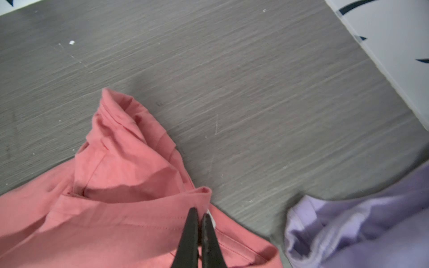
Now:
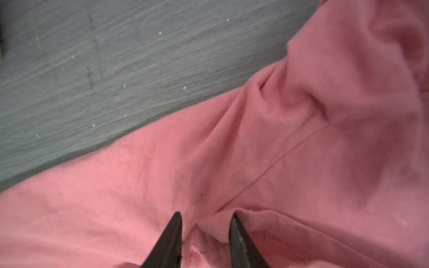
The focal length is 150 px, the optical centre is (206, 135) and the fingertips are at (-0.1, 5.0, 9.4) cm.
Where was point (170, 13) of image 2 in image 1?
[66, 109]
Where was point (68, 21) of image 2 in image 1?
out of view
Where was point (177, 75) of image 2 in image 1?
[69, 143]
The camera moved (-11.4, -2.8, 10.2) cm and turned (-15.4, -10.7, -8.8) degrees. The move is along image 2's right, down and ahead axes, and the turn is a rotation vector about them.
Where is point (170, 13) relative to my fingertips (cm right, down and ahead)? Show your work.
Match in image 1: (66, 109)
Lens distortion: small
Without the rotation = (66, 109) rotated by (15.4, 10.7, 8.8) degrees = (109, 53)
Shift in x = 109 − 170 = -61 px
Pixels from centre = 109 − 206 = -97 px
Depth = (focal length × move right − pixels from centre × move ahead) ÷ shift = (150 × (-11.4) − (-97) × 10.2) ÷ (-61) = (-1710 − (-989.4)) ÷ (-61) = -720.6 ÷ (-61) = 11.8 cm
Right of the camera ≈ -2.8 cm
Down from the camera ≈ -9.0 cm
Offset = (right, down, depth) − fingertips = (-2.8, -9.0, 11.8) − (-0.1, 5.0, 9.4) = (-2.7, -14.0, 2.4) cm
If I closed now, would that point be between the fingertips? no
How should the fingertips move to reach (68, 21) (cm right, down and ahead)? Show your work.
Match in image 1: out of view, so can't triangulate
Depth ≈ 13.6 cm
Right of the camera ≈ -12.4 cm
Down from the camera ≈ -9.7 cm
Offset = (right, down, depth) − fingertips = (-12.4, -9.7, 13.6) − (-0.1, 5.0, 9.4) = (-12.3, -14.7, 4.2) cm
If I closed now, would that point be between the fingertips? no
